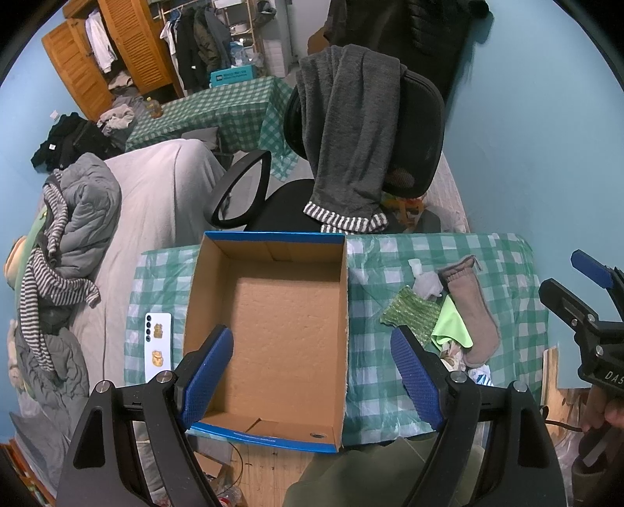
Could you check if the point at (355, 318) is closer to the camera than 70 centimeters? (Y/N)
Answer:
Y
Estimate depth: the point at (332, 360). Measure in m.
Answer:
0.383
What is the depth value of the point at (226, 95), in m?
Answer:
1.288
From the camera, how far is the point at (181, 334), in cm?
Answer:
41.0
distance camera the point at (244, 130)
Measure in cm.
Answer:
135.0
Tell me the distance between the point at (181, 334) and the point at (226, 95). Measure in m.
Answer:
1.604
